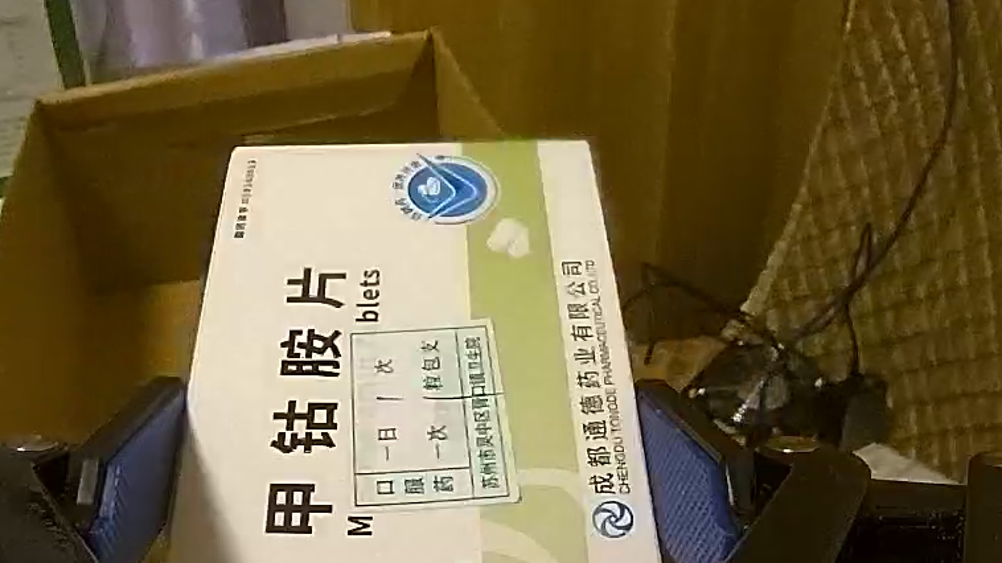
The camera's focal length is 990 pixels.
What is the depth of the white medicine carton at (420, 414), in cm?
13.7
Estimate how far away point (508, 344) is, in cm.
14.1
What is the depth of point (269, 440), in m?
0.130
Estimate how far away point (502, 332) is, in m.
0.143
